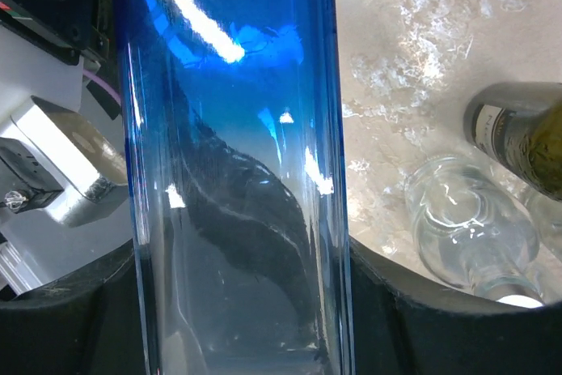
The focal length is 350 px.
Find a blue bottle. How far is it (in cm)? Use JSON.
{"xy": [228, 47], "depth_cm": 10.0}
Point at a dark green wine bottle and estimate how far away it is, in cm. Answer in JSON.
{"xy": [526, 116], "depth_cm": 23.2}
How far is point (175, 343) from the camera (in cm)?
10.4
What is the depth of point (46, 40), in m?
0.118
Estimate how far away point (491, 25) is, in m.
0.354
